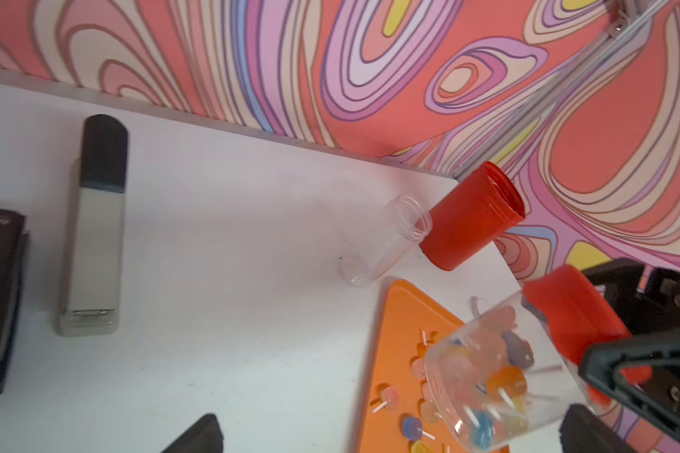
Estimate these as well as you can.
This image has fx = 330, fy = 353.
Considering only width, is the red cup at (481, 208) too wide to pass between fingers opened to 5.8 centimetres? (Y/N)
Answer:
Y
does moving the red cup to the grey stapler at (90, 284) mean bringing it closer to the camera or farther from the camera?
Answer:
closer
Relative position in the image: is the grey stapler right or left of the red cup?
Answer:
left
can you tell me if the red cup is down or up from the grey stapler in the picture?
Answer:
up
